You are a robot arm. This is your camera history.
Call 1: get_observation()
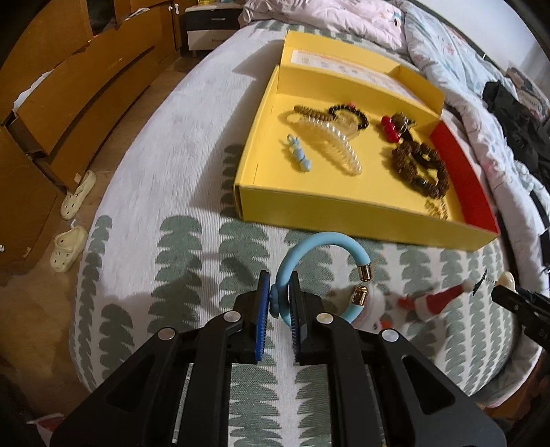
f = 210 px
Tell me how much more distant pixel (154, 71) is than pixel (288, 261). 70.2 centimetres
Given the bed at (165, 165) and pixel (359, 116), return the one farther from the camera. Pixel (359, 116)
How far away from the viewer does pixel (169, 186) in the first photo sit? 20.8 centimetres
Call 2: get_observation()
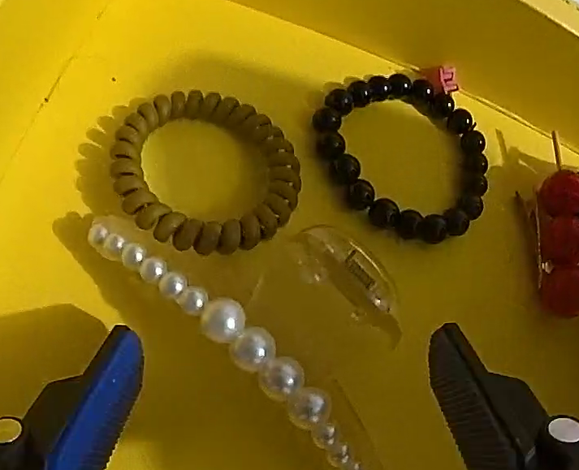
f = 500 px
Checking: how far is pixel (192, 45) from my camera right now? 16.7 centimetres
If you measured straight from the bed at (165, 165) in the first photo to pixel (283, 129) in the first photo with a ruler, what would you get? 15.7 centimetres
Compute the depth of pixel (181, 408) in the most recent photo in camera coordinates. 12.7 centimetres
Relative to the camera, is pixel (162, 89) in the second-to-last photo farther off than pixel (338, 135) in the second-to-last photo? Yes
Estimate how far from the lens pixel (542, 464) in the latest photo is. 6.9 centimetres
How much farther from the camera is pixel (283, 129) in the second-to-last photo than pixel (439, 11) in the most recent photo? 10.0 centimetres
